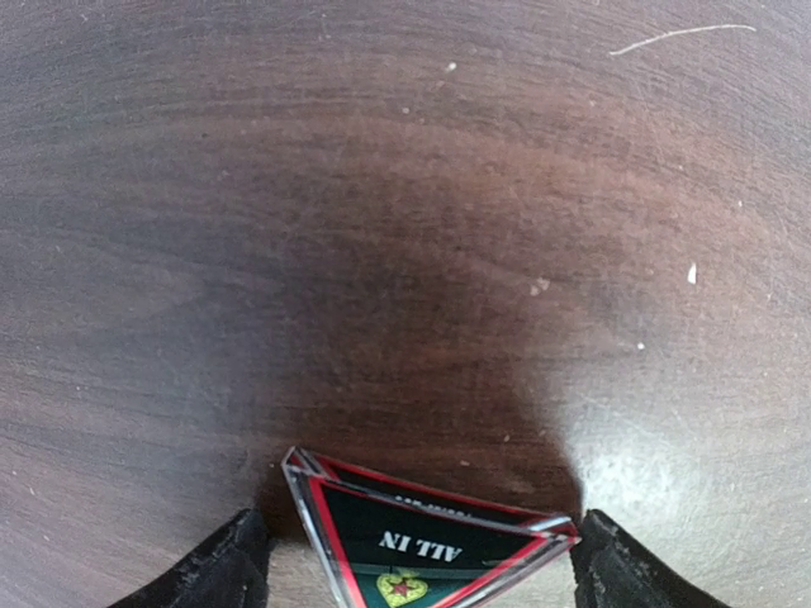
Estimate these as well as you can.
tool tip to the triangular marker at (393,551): 14 millimetres
